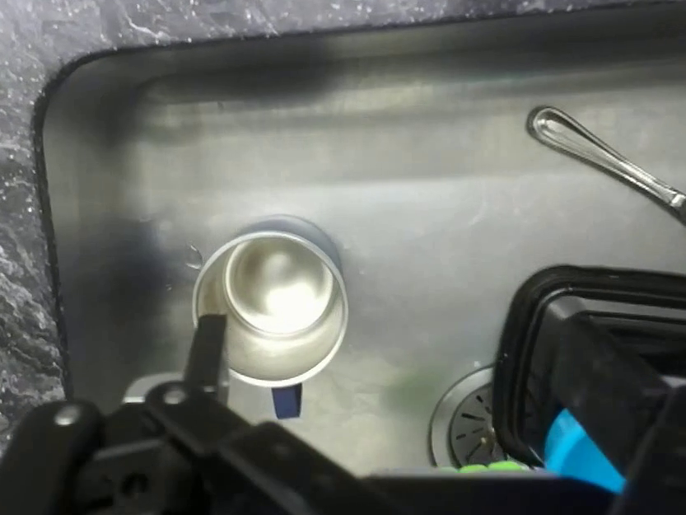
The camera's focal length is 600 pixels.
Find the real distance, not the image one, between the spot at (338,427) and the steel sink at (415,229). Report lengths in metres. 0.157 m
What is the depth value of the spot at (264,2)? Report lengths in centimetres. 26.8 cm
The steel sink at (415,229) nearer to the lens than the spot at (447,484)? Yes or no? no
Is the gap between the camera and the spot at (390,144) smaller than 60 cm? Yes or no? yes
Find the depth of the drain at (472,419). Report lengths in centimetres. 44.8 cm
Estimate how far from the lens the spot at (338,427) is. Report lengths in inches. 17.7 in
